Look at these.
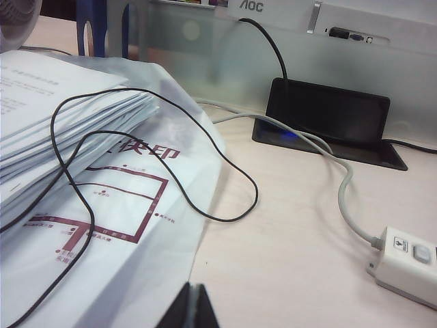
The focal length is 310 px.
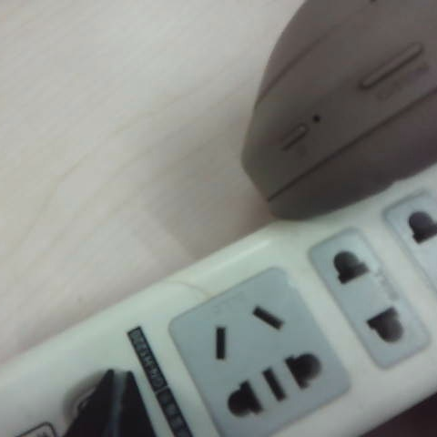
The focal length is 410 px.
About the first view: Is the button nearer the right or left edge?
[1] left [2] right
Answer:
2
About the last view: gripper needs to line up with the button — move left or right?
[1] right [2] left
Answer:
1
